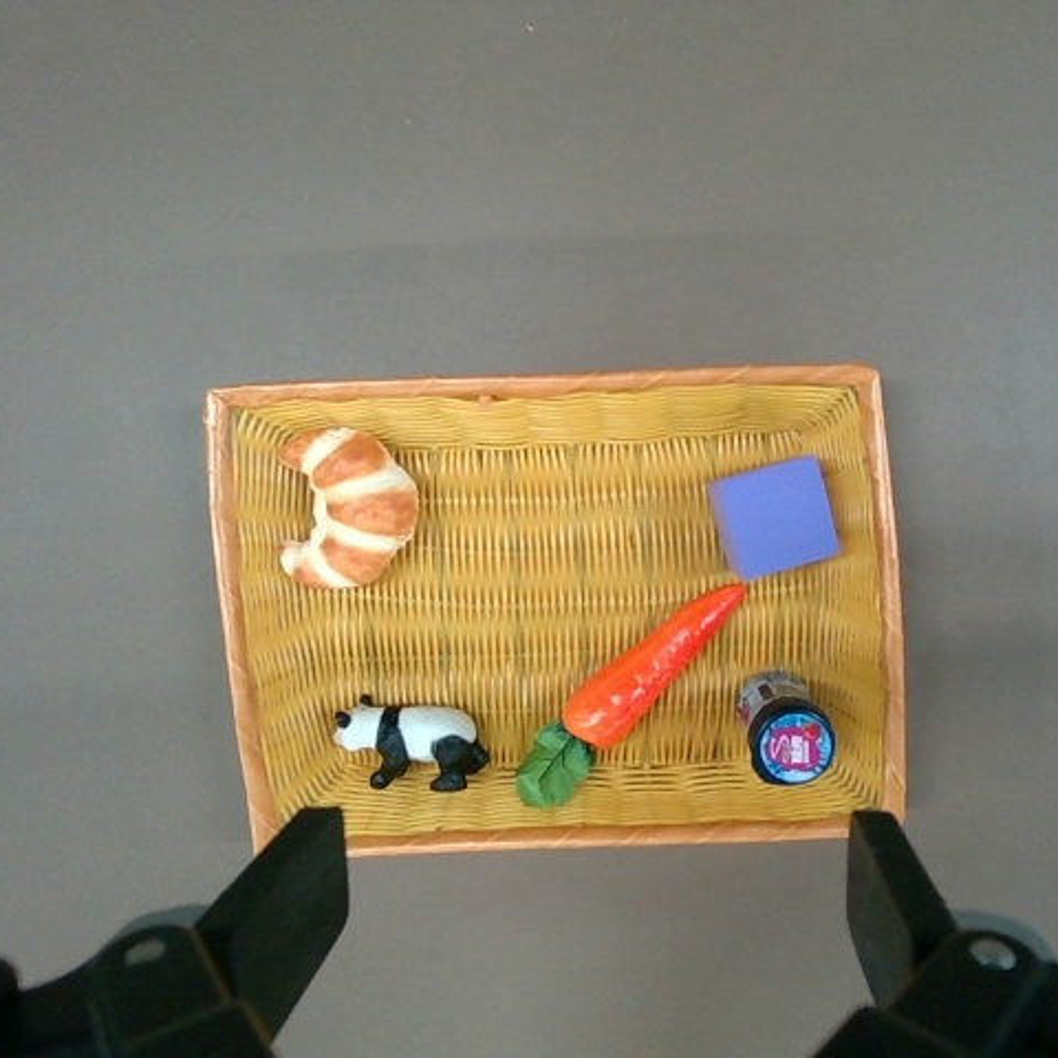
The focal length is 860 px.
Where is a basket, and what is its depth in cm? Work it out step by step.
Pixel: (567, 534)
Edges: (224, 622), (898, 598)
Apparent size = √((898 - 224)² + (622 - 598)²) = 674 px
True size ≈ 39.7 cm
Distance = focal length · true size / apparent size = 860 · 39.7 / 674 = 50.7 cm
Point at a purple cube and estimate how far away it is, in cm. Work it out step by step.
Pixel: (772, 516)
Edges: (720, 533), (827, 504)
Apparent size = √((827 - 720)² + (533 - 504)²) = 111 px
True size ≈ 6.4 cm
Distance = focal length · true size / apparent size = 860 · 6.4 / 111 = 49.6 cm
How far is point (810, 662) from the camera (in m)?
0.565
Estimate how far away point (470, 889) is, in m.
0.580
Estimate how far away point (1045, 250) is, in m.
0.560
